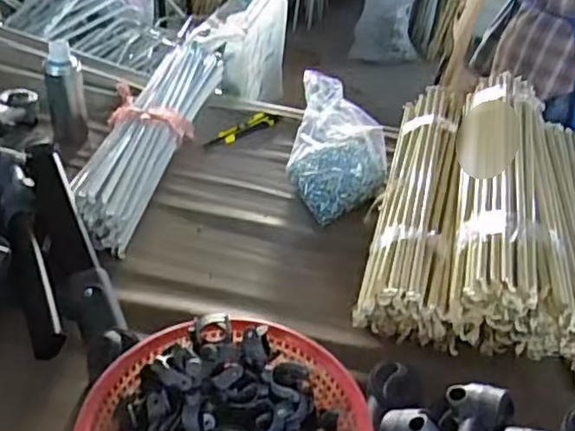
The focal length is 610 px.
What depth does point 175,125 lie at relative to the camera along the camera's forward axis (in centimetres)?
119.0

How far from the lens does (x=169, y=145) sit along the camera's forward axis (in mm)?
1162

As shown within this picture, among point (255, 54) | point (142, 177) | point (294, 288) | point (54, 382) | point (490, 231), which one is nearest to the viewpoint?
point (54, 382)

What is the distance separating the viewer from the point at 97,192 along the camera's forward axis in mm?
953

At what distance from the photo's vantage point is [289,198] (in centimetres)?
114.0

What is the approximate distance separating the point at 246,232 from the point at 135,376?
38.8cm

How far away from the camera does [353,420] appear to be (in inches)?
26.73

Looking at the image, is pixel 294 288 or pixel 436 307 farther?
pixel 294 288

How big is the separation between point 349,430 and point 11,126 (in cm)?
85.1

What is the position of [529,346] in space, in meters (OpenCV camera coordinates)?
(0.347, 0.188, 0.864)

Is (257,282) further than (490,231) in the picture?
Yes

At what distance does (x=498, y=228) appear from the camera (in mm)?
859

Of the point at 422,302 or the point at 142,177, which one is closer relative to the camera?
the point at 422,302

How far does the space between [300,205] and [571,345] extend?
0.51 metres

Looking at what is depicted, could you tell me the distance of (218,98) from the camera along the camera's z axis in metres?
1.35

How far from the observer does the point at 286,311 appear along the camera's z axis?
921 mm

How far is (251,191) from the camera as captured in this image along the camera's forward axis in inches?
45.29

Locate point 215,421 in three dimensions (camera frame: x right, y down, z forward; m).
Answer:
(-0.080, 0.228, 0.678)

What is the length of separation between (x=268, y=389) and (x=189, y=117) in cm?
71.5

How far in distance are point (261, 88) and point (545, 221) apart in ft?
3.90

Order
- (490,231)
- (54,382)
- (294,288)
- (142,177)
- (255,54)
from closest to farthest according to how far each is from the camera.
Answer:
(54,382), (490,231), (294,288), (142,177), (255,54)

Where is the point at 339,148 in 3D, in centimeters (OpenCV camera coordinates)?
(9.9, -12.7, 115.1)

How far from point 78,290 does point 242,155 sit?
1.694ft
